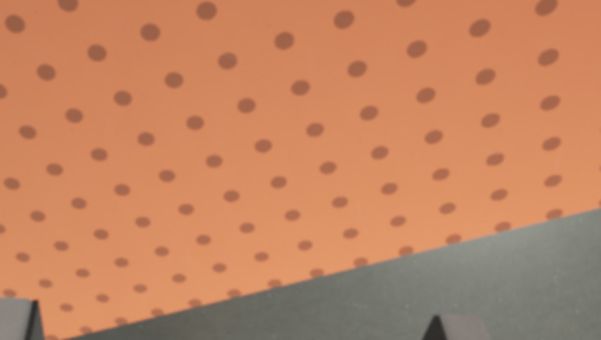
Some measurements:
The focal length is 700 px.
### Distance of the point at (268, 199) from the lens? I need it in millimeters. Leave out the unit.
703

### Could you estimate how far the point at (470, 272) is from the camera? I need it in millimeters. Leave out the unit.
1774

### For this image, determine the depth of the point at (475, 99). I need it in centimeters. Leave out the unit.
65.2

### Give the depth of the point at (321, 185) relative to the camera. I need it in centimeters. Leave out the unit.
69.8

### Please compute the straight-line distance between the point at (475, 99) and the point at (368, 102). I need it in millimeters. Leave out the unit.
91

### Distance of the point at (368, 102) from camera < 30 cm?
no

